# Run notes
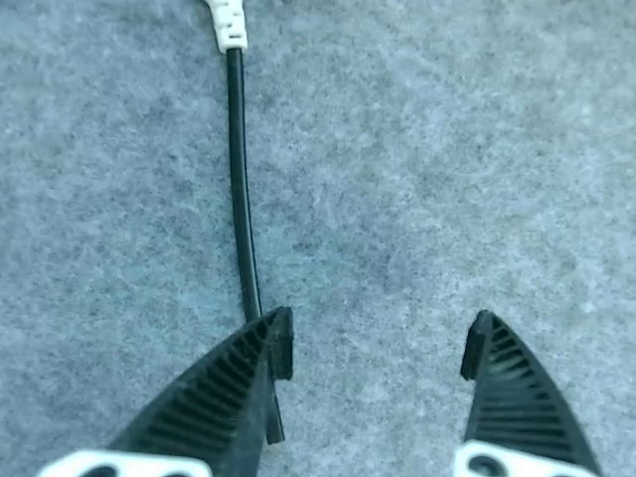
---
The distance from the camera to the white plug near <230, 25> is 15.4 cm.
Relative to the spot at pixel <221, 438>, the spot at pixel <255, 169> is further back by 7.0 cm.
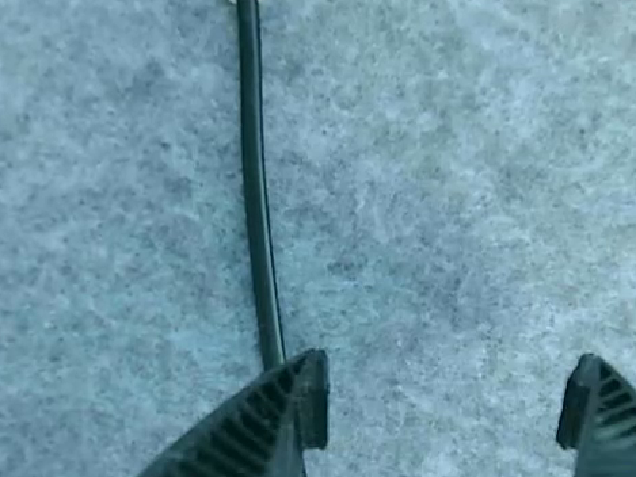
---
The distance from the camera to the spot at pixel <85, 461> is 14.8 cm.
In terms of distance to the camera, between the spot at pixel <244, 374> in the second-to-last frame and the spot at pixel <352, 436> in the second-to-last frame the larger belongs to the spot at pixel <352, 436> in the second-to-last frame.
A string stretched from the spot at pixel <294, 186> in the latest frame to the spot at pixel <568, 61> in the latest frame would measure 7.8 cm.
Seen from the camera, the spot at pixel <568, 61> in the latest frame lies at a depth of 15.5 cm.
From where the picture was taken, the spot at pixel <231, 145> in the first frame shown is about 15.3 cm away.
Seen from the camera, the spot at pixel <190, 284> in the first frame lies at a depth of 14.8 cm.
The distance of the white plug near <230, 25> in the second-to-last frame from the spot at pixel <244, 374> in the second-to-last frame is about 11.7 cm.
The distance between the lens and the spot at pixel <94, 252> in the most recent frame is 15.5 cm.
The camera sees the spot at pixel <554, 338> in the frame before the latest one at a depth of 15.1 cm.
